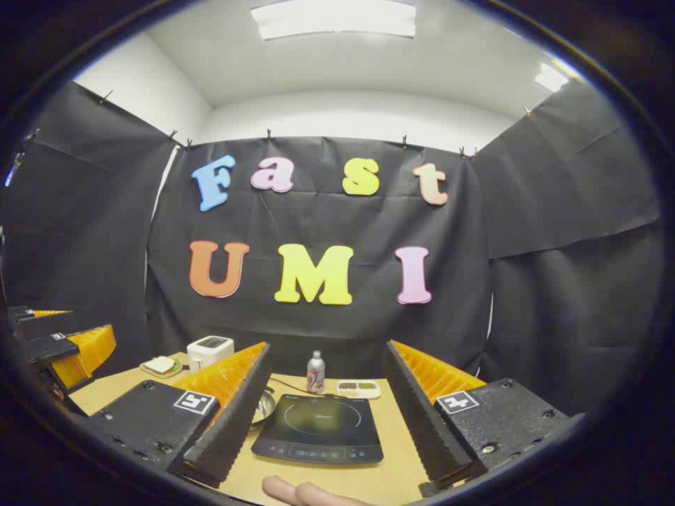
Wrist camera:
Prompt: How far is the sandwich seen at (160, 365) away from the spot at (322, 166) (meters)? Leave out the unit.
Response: 1.416

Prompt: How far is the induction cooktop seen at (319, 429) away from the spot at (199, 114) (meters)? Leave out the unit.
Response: 3.584

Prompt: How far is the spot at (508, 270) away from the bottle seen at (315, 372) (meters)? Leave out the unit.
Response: 1.007

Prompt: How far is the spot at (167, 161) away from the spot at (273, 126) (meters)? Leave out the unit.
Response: 1.399

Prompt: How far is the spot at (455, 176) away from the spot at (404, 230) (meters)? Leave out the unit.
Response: 0.562

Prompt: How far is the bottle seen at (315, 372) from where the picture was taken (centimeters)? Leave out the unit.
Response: 69.0

